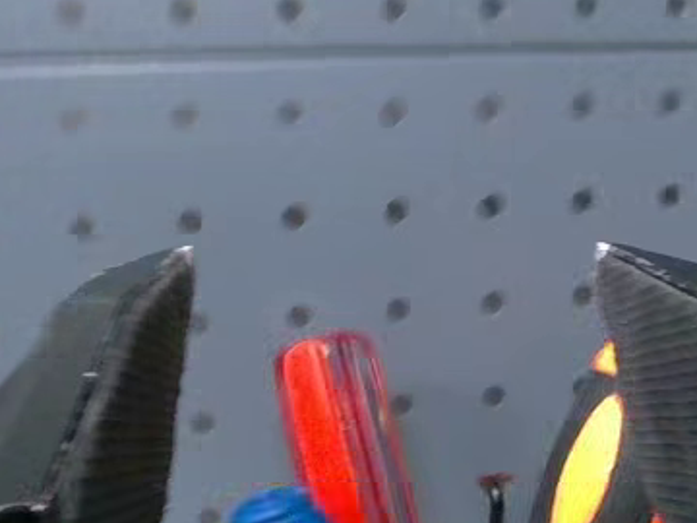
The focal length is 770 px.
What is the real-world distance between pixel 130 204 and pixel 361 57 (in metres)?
0.069

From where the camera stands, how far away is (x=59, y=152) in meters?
0.183

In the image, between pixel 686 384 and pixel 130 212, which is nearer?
pixel 686 384

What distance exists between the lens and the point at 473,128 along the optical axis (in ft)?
0.655

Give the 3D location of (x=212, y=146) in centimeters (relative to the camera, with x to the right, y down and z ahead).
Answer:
(-3.4, -2.9, 18.9)

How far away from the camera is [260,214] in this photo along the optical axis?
19.5cm

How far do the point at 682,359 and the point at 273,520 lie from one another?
0.102 meters

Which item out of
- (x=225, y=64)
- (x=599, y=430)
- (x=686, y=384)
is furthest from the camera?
(x=225, y=64)

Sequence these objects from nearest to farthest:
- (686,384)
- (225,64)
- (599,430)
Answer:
(686,384), (599,430), (225,64)

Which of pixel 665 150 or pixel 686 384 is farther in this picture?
pixel 665 150

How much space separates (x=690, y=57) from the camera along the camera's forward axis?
0.207 metres

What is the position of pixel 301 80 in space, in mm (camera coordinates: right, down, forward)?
(-12, -46, 190)

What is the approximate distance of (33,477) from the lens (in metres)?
0.063

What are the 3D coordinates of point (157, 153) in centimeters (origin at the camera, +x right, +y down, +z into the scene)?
(-4.7, -2.7, 18.8)

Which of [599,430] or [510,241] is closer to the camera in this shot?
[599,430]

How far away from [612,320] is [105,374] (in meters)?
0.065

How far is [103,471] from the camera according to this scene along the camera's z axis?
0.069 m

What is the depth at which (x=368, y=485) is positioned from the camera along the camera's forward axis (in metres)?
0.171

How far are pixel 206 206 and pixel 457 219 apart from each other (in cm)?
6.6

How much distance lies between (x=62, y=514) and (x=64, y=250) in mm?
136

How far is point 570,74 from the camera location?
0.661ft

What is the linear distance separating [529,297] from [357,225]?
5.2cm

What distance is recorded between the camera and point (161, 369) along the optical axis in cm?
8.8
